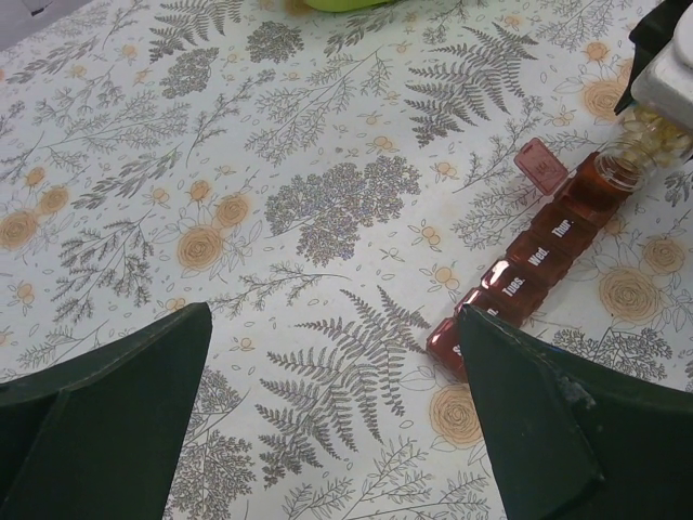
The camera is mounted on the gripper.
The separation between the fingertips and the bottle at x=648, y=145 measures 0.257 m.
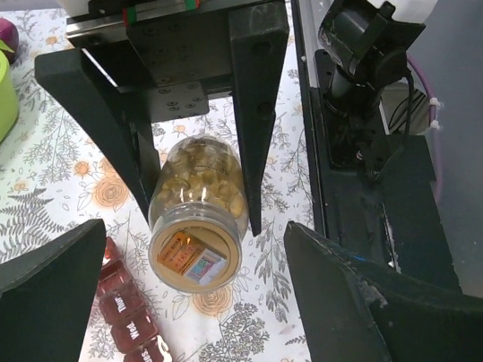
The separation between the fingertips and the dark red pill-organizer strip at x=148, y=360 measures 0.212 m.
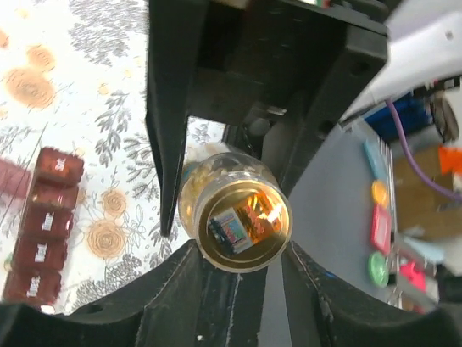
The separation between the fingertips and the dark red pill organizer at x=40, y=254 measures 0.221 m.
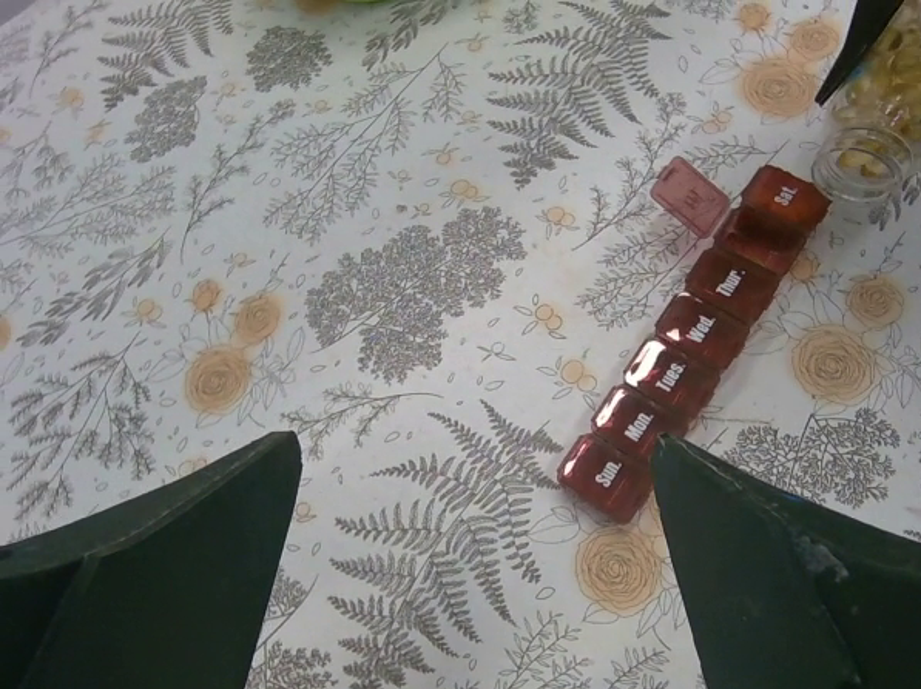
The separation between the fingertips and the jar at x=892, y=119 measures 0.235 m.
